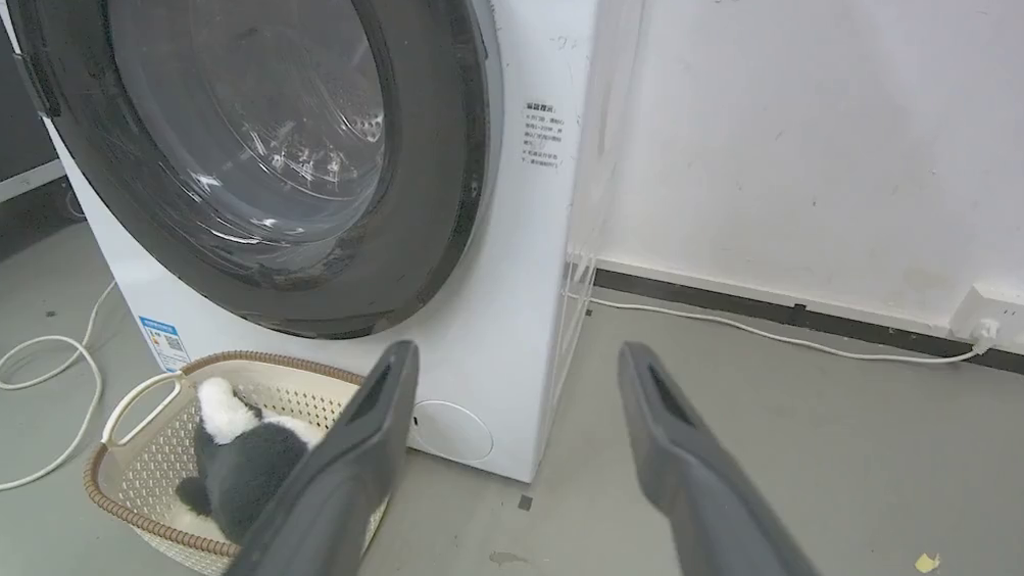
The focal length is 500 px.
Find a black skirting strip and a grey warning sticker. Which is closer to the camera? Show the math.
Black skirting strip: pixel (657, 289), depth ≈ 101.3 cm
Grey warning sticker: pixel (544, 124), depth ≈ 37.5 cm
Comparison: 37.5 < 101.3
Closer: grey warning sticker
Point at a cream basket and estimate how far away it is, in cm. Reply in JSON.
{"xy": [136, 468], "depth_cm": 55.8}
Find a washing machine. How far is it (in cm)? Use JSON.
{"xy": [336, 124], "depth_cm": 48.4}
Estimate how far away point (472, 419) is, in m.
0.601
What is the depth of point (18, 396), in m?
0.767
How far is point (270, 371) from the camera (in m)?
0.640
